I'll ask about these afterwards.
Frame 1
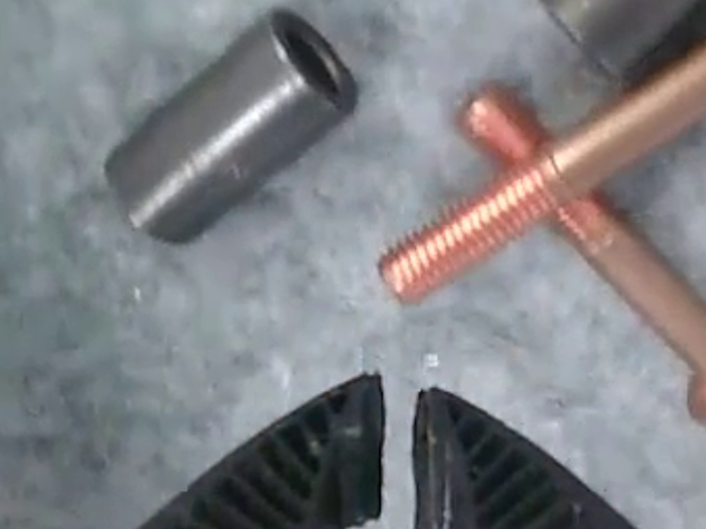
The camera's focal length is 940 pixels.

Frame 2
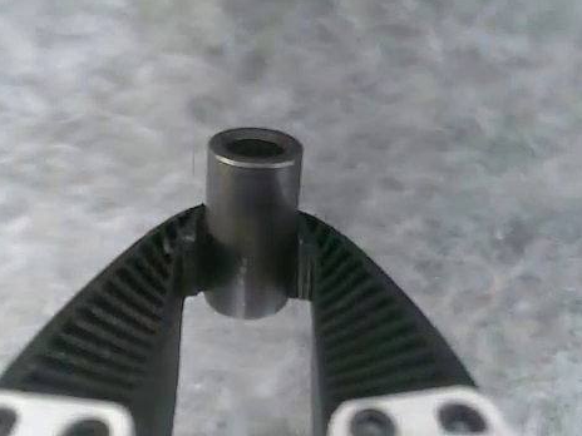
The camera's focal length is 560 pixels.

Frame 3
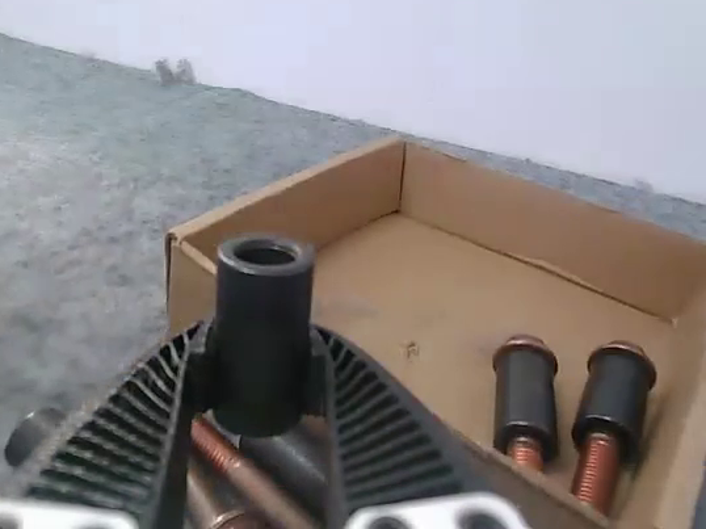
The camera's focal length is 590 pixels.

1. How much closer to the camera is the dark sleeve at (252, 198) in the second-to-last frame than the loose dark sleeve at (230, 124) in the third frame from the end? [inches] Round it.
1
